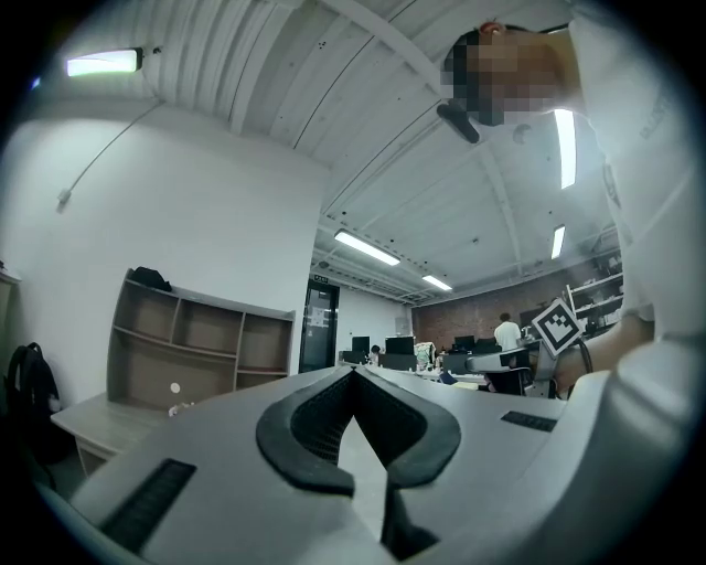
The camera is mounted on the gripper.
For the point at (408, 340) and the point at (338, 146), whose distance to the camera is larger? the point at (408, 340)
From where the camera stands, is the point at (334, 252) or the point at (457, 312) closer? the point at (334, 252)
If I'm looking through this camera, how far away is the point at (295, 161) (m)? 1.31 meters
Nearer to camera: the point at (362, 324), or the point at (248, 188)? the point at (248, 188)
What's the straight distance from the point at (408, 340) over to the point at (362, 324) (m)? 2.08 meters
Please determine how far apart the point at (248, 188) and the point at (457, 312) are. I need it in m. 5.42 meters
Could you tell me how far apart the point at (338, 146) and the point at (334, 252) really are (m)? 1.91 meters
